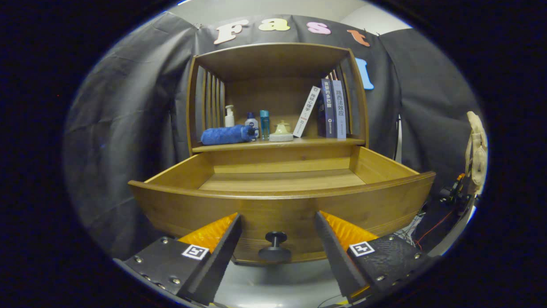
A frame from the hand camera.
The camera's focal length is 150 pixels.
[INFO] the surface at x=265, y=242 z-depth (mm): 149
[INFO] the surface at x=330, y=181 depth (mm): 390
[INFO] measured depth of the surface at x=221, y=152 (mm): 477
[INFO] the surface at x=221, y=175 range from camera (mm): 475
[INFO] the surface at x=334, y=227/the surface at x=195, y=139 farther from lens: surface at x=195, y=139
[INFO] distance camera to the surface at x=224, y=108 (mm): 667
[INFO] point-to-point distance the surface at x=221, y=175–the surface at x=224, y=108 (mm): 405
